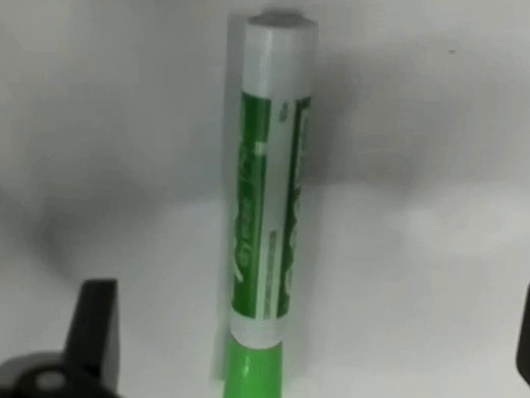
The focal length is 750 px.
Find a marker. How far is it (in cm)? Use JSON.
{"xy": [277, 31], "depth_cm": 18.2}
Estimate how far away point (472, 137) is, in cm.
20.9
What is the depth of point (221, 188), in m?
0.215
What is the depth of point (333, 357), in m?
0.239
